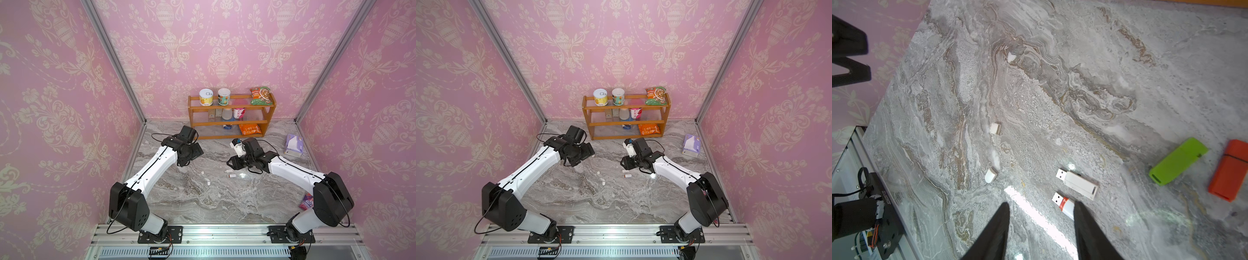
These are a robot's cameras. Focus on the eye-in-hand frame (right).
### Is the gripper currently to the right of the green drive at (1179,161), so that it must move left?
No

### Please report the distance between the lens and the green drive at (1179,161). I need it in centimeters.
15.5 cm

